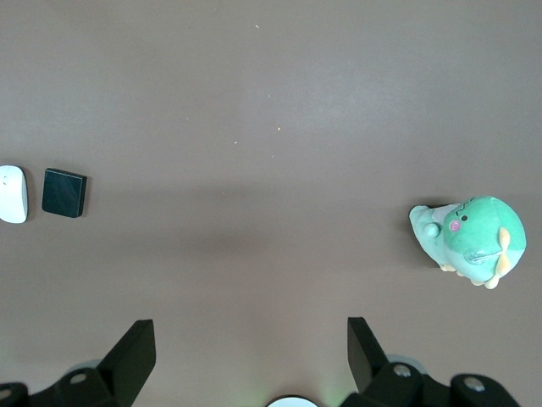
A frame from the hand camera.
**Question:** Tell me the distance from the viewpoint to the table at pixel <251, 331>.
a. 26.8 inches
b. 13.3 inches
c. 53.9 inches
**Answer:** a. 26.8 inches

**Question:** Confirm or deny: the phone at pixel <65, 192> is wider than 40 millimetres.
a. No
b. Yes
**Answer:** b. Yes

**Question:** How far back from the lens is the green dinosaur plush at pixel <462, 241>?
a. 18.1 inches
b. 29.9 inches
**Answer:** a. 18.1 inches

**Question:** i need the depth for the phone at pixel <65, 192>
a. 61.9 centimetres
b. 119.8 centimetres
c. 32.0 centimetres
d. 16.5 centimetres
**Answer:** a. 61.9 centimetres

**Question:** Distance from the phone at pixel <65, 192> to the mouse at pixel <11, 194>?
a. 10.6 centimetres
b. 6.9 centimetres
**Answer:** a. 10.6 centimetres

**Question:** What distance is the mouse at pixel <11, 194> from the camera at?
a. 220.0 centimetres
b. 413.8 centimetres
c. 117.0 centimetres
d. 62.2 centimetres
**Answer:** d. 62.2 centimetres

